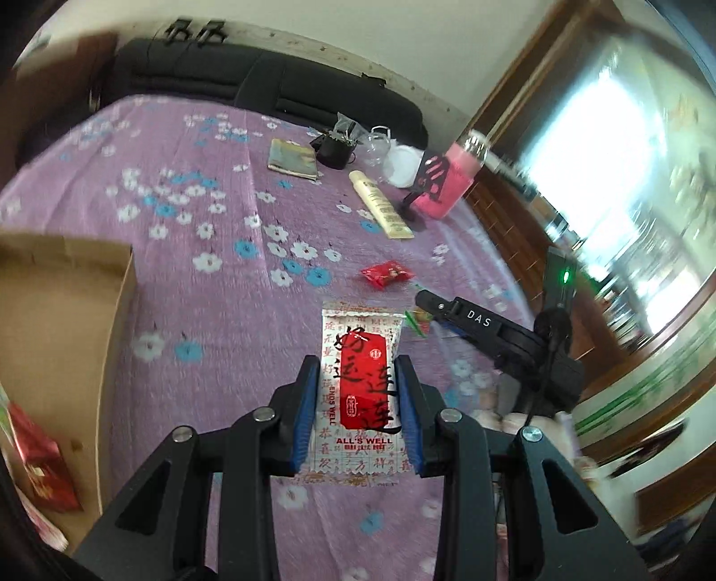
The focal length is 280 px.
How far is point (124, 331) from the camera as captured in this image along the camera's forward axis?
0.147 meters

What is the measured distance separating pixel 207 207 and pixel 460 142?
1.379ft

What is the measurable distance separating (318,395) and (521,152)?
1.655m

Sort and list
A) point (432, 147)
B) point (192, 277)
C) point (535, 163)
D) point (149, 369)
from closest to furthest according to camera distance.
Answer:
point (149, 369) → point (192, 277) → point (535, 163) → point (432, 147)

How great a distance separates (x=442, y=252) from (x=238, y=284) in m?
0.314

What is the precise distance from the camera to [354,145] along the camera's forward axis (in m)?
0.434

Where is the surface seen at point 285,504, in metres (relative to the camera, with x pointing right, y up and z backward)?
(-0.045, -0.134, -0.134)

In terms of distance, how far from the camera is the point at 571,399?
0.426 feet

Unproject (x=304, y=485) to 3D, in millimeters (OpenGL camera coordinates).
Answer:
(-34, -126, -148)

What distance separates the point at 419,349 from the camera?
0.273 metres

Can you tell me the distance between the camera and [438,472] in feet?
0.209

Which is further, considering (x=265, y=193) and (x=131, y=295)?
(x=265, y=193)

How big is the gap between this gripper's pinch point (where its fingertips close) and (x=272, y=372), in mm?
89

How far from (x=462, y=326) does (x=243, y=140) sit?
1.410 feet

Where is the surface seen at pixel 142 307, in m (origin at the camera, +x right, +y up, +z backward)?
(-0.162, -0.010, -0.165)

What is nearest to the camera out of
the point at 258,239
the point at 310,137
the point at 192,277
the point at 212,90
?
the point at 192,277

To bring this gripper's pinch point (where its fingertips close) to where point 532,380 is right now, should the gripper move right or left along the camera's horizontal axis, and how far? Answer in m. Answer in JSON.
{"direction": "right", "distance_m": 0.125}

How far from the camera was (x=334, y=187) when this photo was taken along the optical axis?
15.78 inches

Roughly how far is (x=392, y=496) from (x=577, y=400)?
0.149m

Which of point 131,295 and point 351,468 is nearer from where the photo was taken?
point 351,468

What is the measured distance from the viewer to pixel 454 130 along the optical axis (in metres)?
1.536

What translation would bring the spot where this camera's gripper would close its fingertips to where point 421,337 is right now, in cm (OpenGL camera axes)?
(7.0, -1.0, -15.4)

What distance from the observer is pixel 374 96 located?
117.4 cm

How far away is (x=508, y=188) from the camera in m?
1.040

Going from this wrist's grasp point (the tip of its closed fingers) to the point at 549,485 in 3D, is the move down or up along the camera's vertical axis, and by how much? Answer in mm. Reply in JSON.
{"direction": "down", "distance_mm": 17}

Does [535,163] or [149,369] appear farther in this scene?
[535,163]

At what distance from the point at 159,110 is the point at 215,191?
32.1 centimetres
